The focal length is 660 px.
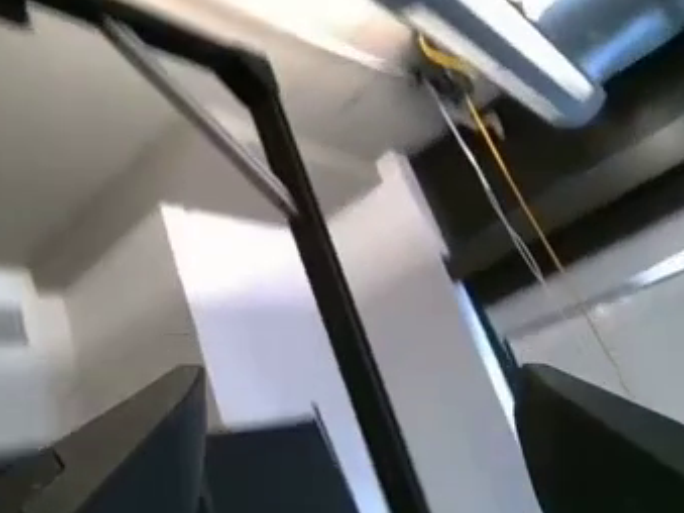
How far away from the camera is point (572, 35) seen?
3103 millimetres

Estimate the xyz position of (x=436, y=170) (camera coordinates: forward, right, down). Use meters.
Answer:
(4.178, 0.586, -0.535)

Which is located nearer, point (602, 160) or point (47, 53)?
point (47, 53)

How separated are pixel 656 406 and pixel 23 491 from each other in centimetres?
317.1

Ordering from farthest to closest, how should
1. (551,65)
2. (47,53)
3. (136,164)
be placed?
(136,164) > (47,53) > (551,65)

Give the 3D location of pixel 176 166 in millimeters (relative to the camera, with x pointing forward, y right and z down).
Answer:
(3430, -877, -471)

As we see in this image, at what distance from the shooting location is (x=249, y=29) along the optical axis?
275.5 cm

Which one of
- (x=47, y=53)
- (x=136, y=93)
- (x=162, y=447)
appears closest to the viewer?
(x=162, y=447)

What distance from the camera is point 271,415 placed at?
3.200 metres

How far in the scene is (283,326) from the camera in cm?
365.3

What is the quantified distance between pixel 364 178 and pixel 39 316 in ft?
7.113

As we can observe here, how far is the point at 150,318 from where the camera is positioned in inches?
133.90

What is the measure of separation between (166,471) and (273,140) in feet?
2.578

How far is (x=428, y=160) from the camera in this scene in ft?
13.840

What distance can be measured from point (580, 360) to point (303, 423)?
1294mm

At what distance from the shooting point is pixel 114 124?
3.188 metres

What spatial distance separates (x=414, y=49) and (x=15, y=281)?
266.8cm

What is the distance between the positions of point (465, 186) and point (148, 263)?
1.934 m

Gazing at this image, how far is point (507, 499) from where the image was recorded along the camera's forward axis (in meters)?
3.353

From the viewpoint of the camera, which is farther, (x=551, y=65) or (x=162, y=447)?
(x=551, y=65)

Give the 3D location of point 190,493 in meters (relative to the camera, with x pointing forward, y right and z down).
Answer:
(0.093, -0.022, 0.035)

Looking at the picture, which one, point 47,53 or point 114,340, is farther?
point 114,340

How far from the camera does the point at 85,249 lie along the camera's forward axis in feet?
12.393
